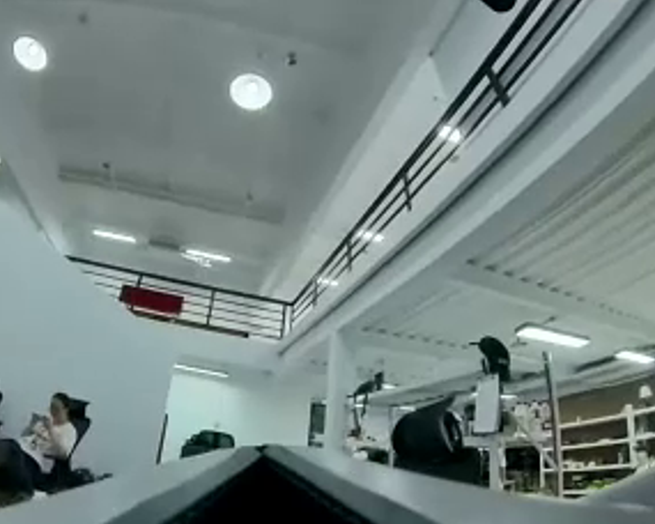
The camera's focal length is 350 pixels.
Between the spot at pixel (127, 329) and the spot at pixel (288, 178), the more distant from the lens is the spot at pixel (288, 178).
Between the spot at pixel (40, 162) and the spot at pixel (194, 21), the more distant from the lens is the spot at pixel (40, 162).
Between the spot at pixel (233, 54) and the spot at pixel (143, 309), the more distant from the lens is the spot at pixel (143, 309).
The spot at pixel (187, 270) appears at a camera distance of 28.9 ft.
